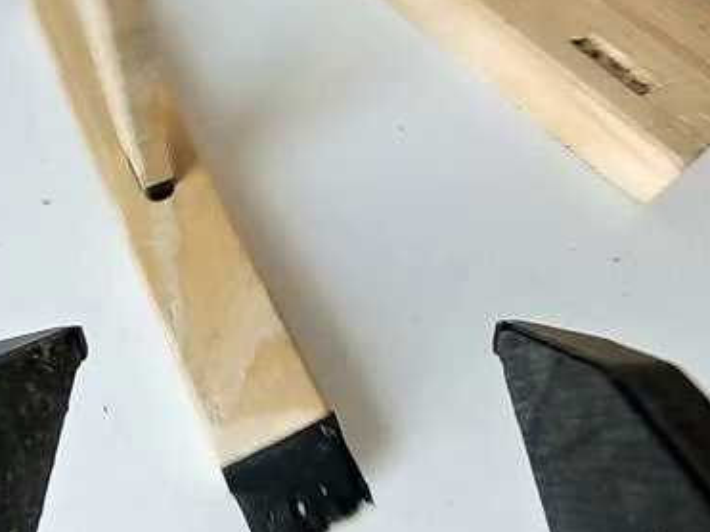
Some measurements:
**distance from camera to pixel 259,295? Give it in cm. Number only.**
18

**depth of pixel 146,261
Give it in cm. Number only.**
18

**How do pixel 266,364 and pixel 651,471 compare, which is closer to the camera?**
pixel 651,471

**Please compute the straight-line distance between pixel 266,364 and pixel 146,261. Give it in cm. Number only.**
5

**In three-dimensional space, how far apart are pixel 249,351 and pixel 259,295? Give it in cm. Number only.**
2

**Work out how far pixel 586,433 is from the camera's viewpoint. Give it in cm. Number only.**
8

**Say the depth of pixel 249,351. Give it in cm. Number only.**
17

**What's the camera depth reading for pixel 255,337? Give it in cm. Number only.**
17

